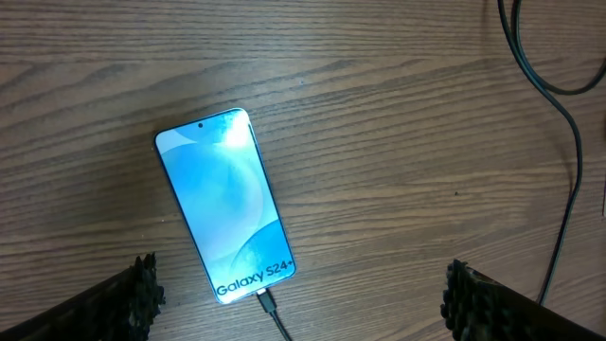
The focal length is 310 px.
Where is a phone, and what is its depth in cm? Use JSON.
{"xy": [209, 152], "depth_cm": 24.4}
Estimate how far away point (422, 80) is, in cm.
29.8
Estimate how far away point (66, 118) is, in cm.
22.1
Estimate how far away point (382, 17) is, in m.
0.277
